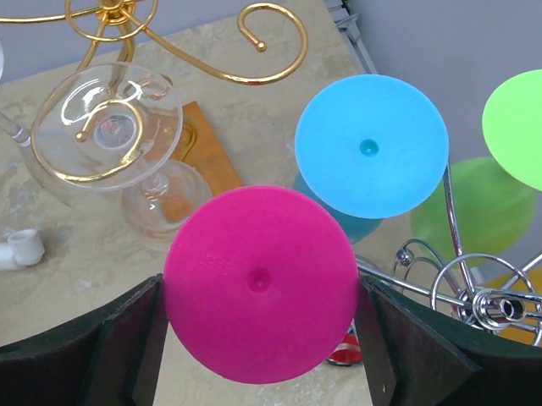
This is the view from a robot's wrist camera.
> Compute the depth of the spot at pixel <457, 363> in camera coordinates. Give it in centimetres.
6.8 cm.
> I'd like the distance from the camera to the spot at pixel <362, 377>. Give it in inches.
Around 18.3 in.
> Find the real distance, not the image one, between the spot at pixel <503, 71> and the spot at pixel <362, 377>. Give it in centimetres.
It's about 40.1 cm.
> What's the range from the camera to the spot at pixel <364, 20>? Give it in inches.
It's about 25.1 in away.
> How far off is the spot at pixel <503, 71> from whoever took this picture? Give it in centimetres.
The spot at pixel <503, 71> sits about 41.3 cm away.
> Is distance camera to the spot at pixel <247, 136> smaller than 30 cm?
no
